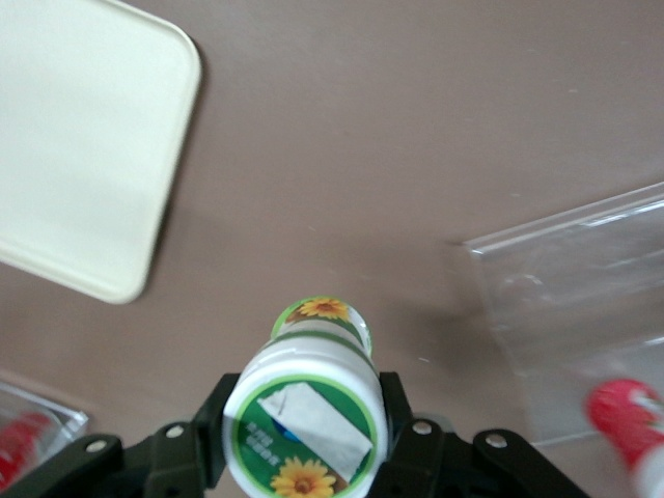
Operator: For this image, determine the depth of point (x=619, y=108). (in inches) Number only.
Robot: 13.1
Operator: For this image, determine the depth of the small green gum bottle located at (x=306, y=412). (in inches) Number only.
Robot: 4.9
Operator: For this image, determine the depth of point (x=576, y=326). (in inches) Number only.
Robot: 15.1
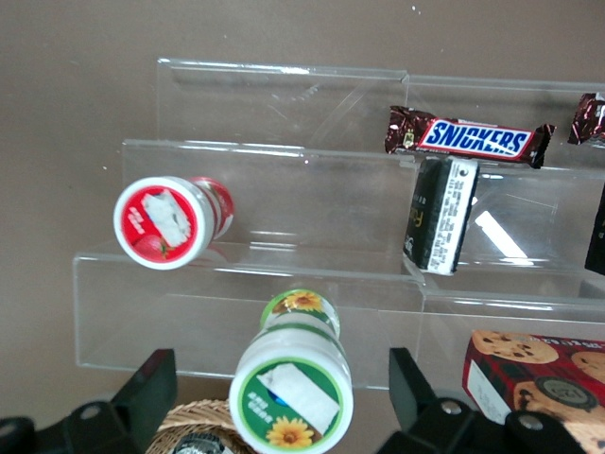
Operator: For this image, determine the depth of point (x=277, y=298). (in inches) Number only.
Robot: 9.1
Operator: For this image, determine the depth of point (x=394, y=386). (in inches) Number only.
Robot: 5.1
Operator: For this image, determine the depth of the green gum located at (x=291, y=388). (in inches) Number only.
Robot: 6.1
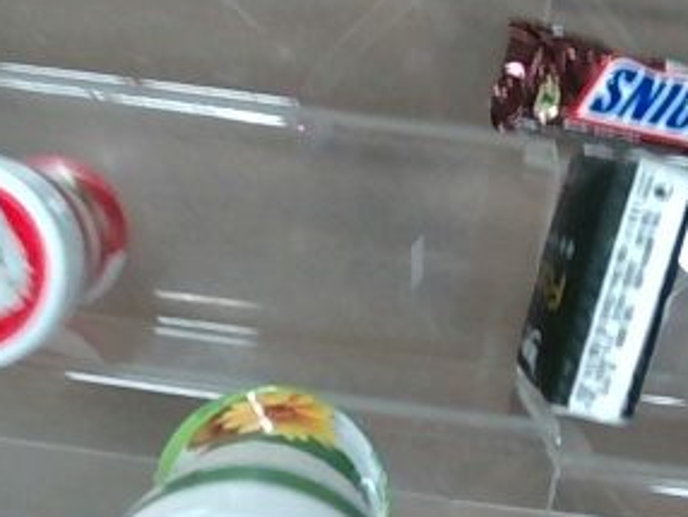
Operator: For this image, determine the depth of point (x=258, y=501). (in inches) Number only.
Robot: 5.4
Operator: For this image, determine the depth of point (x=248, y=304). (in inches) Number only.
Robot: 15.7
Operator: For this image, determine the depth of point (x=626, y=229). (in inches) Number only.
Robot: 10.2
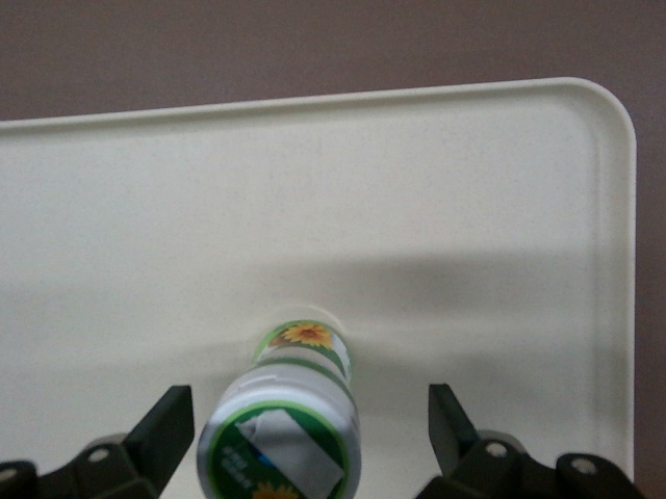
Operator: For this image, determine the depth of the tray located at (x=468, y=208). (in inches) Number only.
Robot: 8.0
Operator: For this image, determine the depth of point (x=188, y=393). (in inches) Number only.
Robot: 5.4
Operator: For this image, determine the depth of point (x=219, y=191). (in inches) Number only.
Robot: 8.1
